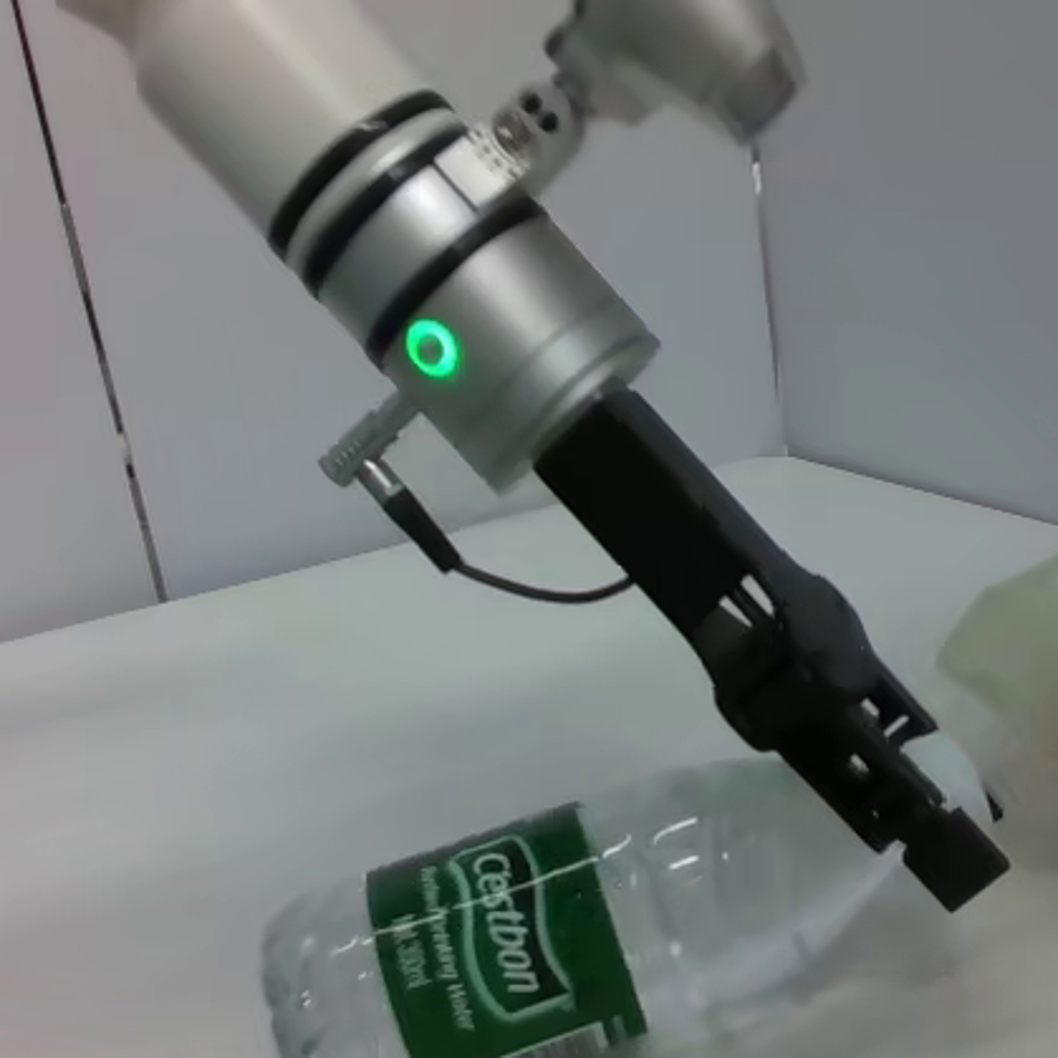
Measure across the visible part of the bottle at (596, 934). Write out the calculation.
Physical size ≈ 14.8 cm
Endpoints: (277, 1037), (866, 848)
Size in pixels = √((866 − 277)² + (1037 − 848)²) = 619 px
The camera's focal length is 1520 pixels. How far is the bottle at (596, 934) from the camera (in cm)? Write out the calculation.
Distance = focal length × physical size ÷ size in pixels = 1520 × 14.8 ÷ 619 = 36.3 cm
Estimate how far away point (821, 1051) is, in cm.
38.1
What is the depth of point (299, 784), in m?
0.585
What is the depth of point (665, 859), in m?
0.367
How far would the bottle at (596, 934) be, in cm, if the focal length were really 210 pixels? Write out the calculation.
Distance = focal length × physical size ÷ size in pixels = 210 × 14.8 ÷ 619 = 5.0 cm
